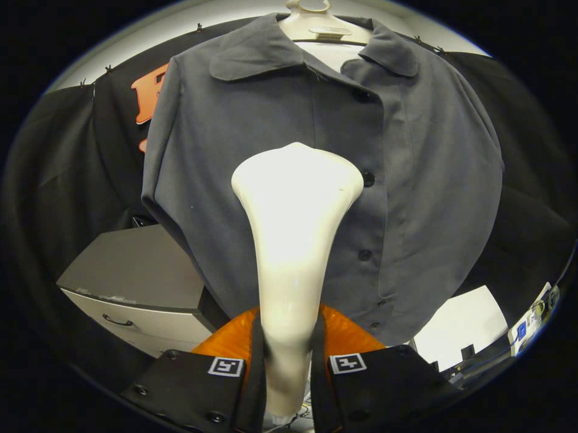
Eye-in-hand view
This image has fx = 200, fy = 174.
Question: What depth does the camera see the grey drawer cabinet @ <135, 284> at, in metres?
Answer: 0.266 m

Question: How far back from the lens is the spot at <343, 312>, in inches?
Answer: 10.0 in

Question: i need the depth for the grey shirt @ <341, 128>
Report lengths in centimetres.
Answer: 16.3 cm

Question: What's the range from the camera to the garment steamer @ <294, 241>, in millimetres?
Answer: 108 mm

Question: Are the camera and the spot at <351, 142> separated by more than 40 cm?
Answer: no

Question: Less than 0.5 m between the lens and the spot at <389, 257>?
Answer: yes

